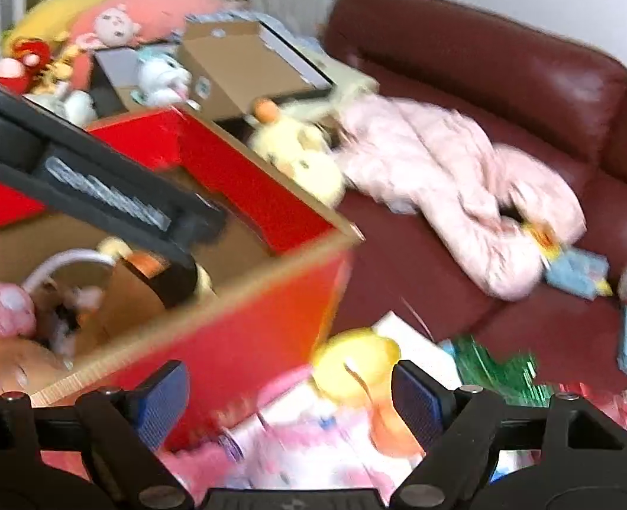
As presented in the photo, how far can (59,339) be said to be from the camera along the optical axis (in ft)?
1.100

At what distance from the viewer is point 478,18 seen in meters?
1.008

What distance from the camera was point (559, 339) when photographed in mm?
651

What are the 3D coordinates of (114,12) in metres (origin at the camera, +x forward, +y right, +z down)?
(0.979, -0.525, -0.656)

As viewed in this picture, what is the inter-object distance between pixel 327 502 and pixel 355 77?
1.044 metres

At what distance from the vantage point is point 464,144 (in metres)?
0.916

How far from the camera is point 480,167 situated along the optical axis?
36.02 inches

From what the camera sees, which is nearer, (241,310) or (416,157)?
(241,310)

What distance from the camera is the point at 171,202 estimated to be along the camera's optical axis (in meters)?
0.115

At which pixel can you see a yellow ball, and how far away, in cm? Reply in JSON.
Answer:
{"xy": [355, 361], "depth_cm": 46.7}

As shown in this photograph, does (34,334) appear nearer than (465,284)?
Yes

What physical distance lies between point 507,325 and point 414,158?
1.231ft

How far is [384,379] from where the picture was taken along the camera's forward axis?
0.427m

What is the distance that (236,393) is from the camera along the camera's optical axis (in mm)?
368

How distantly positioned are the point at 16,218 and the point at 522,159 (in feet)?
3.073

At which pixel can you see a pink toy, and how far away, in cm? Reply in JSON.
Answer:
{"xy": [311, 446], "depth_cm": 33.6}

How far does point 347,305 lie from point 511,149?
0.589 meters

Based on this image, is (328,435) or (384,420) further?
(384,420)

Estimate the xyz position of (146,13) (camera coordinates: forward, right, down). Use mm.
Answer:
(1037, -451, -670)
